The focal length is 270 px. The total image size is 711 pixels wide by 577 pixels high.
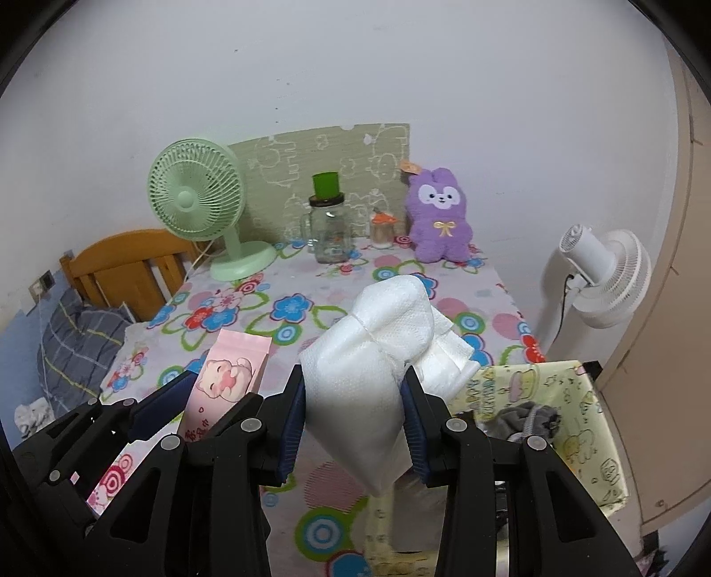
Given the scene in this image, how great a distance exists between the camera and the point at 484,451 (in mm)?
62

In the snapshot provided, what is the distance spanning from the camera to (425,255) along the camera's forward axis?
535 mm

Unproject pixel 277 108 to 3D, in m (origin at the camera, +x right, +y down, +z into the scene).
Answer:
(-0.173, -0.449, 0.494)

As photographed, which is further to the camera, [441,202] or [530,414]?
[441,202]

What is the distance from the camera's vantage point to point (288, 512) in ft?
0.656

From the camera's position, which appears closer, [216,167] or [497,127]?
[216,167]

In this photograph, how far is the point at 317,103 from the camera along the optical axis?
0.487m

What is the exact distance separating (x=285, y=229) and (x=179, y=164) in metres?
0.345

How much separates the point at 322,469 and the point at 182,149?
53.1 centimetres

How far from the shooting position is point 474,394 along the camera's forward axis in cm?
21.3

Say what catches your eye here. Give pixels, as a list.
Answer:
- patterned fabric bin [578, 427]

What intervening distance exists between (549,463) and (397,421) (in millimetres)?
60

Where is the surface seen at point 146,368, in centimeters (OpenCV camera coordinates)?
(-35.2, 10.8, 35.9)

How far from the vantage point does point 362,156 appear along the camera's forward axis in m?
0.561

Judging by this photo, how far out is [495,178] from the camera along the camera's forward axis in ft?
1.828

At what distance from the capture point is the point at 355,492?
0.216 m

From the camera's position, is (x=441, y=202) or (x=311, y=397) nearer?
(x=311, y=397)

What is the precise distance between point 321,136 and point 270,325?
0.435 metres
